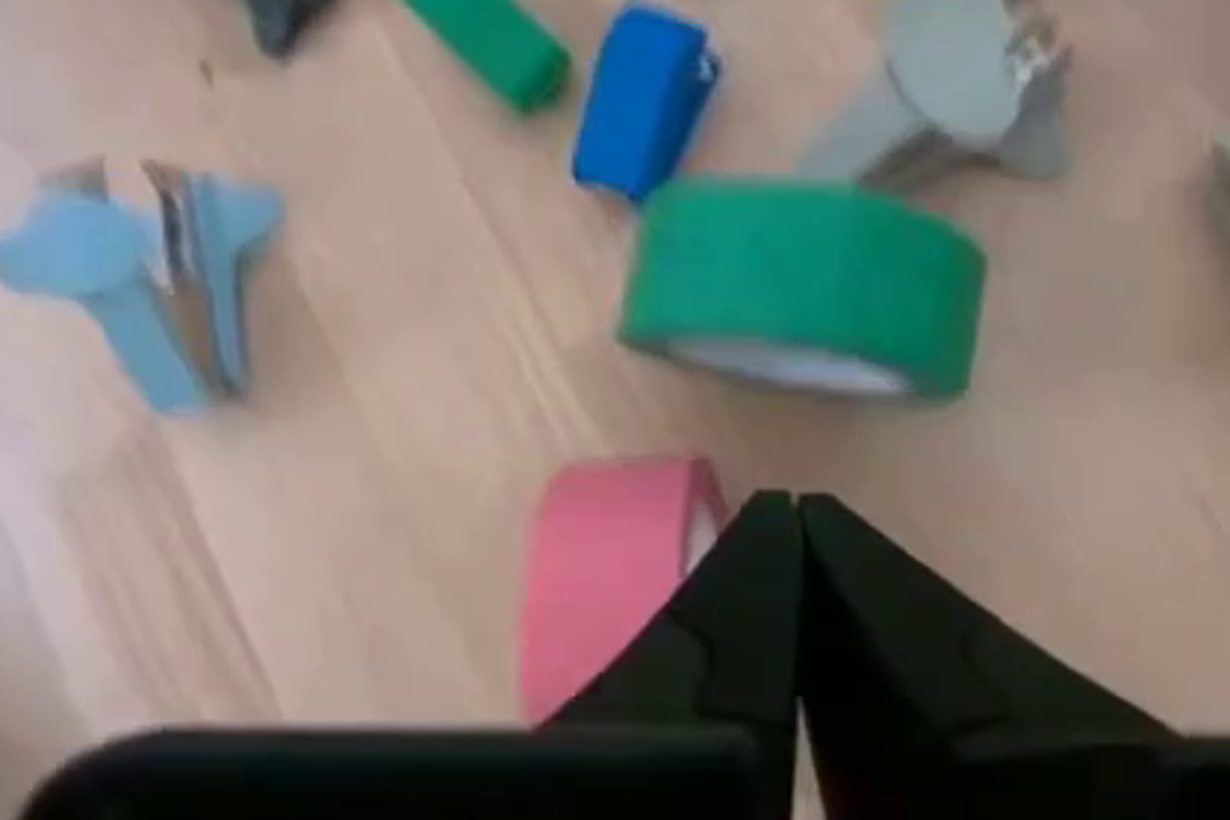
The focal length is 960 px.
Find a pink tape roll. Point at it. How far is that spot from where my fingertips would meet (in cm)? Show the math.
Where the fingertips would meet: at (806, 541), depth ≈ 10.9 cm
Pink tape roll: at (615, 588), depth ≈ 14.0 cm
Ahead = object depth - fingertip depth = 14.0 - 10.9 = 3.1 cm
Right of the fingertips ≈ -2.5 cm
Down from the fingertips ≈ 1.2 cm
Straight-line distance = √(ahead² + right² + down²) = √(3.1² + (-2.5)² + 1.2²) = 4.2 cm
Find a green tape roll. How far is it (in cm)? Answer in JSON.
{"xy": [806, 284], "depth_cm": 14.2}
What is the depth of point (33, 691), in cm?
22.3
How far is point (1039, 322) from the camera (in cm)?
19.1
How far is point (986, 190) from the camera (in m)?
0.197
